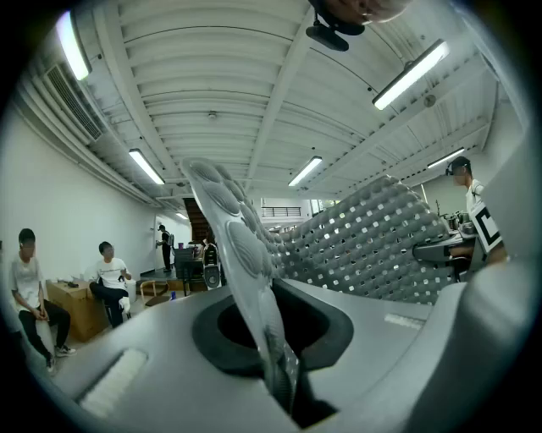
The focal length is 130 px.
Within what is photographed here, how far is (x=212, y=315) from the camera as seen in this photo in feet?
0.176

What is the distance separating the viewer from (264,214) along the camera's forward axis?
3.584 m
